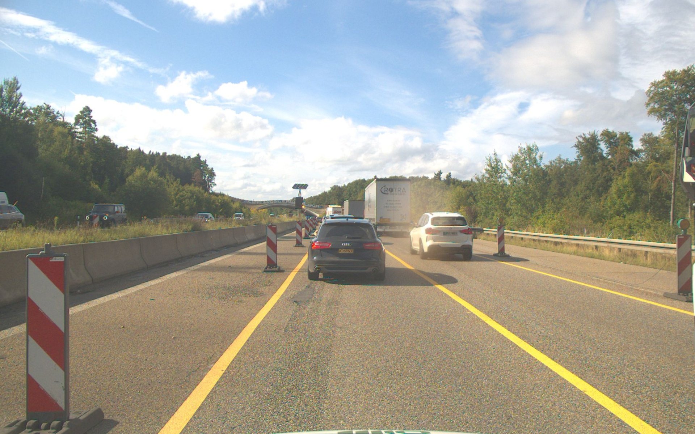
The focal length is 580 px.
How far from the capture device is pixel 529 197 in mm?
66703

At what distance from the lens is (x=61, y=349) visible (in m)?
3.99

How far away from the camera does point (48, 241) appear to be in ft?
37.6

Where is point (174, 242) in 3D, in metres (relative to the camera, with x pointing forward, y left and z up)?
(19.29, 5.89, -0.91)

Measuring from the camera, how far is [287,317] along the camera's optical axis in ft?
28.9

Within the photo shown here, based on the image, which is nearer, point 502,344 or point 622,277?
point 502,344

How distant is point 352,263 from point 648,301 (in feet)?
19.4

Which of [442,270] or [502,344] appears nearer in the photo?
[502,344]

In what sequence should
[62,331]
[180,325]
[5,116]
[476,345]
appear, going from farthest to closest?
[5,116] → [180,325] → [476,345] → [62,331]

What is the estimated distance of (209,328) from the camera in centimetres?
795

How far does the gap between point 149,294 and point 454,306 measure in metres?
5.77

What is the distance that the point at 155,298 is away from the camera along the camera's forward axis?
35.1ft

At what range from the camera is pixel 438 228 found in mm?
20468

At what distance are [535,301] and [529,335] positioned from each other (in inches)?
126

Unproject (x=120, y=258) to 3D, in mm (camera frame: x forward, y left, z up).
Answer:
(14552, 5799, -1078)

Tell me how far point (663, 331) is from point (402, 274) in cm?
816

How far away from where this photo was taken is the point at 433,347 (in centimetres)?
693

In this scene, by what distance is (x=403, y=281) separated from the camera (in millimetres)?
13807

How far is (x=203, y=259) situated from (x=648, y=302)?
45.3 ft

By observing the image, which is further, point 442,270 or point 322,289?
point 442,270

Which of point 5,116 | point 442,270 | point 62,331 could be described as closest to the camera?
point 62,331

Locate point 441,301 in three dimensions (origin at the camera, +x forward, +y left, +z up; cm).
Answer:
(1067, -162, -154)

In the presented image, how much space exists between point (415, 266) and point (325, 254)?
5.63 meters
